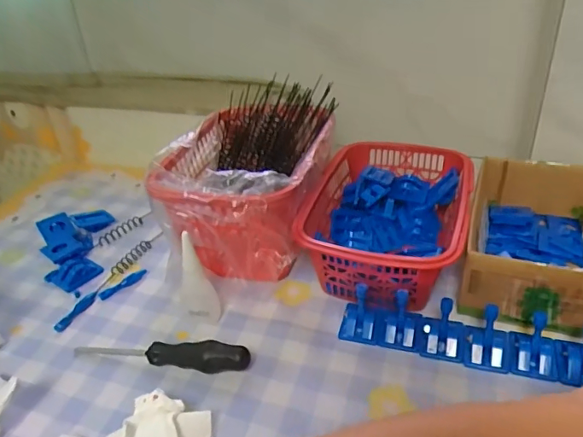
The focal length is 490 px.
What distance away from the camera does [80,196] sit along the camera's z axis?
2.225 ft

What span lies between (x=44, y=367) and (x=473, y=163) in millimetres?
456

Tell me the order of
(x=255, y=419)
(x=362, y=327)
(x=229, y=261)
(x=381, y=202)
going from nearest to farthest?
(x=255, y=419), (x=362, y=327), (x=229, y=261), (x=381, y=202)

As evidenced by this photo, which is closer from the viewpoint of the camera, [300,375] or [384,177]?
[300,375]

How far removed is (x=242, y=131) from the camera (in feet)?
1.905

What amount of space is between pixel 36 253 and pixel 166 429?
0.303 metres

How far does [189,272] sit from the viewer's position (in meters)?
0.428

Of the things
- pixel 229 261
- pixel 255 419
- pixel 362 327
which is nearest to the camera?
pixel 255 419

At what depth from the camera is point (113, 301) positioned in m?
0.482

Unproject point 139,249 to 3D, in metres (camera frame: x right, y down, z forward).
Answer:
(-0.171, 0.035, 0.547)

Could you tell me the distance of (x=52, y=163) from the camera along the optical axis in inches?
30.09

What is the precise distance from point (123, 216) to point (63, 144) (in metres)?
0.230

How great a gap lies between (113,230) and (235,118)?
0.651ft

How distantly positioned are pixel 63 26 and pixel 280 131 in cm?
42.5

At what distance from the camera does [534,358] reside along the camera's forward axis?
384 mm

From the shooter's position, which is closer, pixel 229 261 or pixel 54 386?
pixel 54 386

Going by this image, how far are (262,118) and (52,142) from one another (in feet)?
1.210

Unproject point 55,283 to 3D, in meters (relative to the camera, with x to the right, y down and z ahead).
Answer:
(-0.243, 0.067, 0.502)

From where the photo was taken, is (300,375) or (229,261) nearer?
(300,375)

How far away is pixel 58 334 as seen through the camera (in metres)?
0.450

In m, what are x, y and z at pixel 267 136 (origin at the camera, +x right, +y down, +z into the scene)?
(-0.028, -0.097, 0.574)

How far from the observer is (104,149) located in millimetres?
738

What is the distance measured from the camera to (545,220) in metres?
0.523
